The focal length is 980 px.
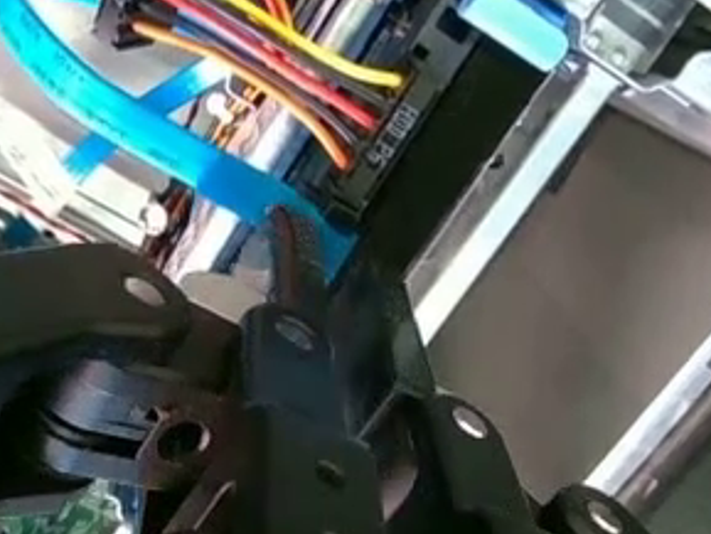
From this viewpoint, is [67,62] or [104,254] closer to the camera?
[104,254]

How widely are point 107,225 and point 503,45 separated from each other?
0.502 ft

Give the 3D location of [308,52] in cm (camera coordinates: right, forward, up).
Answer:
(-0.8, 15.7, 3.3)

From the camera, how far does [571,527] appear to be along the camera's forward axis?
4.71 inches

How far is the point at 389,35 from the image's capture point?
0.17 meters

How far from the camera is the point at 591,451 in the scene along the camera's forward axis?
0.720 ft

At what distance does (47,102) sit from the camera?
30.4cm

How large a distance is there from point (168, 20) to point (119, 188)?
11.9 centimetres

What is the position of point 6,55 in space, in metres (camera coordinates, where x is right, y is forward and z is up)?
(-0.108, 0.299, 0.066)

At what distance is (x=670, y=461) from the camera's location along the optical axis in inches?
6.65

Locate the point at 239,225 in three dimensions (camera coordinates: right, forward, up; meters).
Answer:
(-0.021, 0.173, 0.007)

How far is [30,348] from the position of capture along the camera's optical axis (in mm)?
93

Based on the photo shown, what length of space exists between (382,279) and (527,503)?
0.05 meters

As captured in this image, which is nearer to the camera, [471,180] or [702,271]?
[471,180]

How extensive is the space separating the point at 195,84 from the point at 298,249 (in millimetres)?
118

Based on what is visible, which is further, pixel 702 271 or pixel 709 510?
pixel 702 271

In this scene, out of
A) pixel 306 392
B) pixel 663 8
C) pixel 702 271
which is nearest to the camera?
pixel 306 392

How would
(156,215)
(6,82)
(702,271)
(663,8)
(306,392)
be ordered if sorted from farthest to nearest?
(6,82)
(156,215)
(702,271)
(663,8)
(306,392)

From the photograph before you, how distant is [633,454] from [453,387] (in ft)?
0.44

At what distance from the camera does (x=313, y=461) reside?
3.71 inches

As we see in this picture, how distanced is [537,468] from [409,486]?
0.13m

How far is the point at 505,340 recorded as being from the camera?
0.29m

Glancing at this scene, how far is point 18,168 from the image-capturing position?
0.840ft
